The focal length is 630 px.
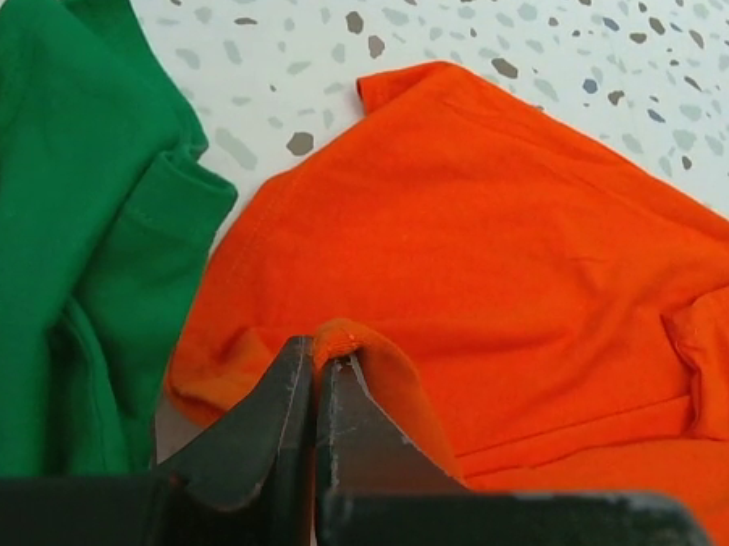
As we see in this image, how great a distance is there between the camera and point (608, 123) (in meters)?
0.46

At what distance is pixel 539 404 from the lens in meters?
0.34

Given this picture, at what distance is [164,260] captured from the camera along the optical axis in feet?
0.62

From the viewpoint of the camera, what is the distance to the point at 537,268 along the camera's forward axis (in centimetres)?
37.7

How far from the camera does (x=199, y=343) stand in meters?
0.29

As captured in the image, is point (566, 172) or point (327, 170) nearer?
point (327, 170)

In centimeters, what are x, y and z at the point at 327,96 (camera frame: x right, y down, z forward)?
(-2.3, -11.0, 38.8)

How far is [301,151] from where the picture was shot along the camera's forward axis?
0.37 m

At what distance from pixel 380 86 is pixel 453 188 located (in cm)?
8.0

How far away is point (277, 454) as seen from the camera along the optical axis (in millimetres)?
82

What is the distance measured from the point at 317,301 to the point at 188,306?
134 millimetres

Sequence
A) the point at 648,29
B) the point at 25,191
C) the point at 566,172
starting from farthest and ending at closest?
the point at 648,29, the point at 566,172, the point at 25,191

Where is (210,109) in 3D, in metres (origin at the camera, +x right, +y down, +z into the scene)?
(-0.089, -0.095, 0.358)

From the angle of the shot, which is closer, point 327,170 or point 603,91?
point 327,170

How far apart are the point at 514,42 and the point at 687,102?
152 millimetres

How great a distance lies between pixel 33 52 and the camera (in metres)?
0.20

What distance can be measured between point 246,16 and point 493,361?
261 mm

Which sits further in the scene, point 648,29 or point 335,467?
point 648,29

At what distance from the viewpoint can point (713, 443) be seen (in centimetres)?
33.8

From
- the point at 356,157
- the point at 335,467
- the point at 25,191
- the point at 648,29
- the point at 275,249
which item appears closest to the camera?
the point at 335,467

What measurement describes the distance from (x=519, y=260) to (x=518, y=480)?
12.6 centimetres

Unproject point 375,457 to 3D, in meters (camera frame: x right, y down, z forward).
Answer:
(0.001, 0.023, 0.081)

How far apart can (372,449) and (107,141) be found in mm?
143
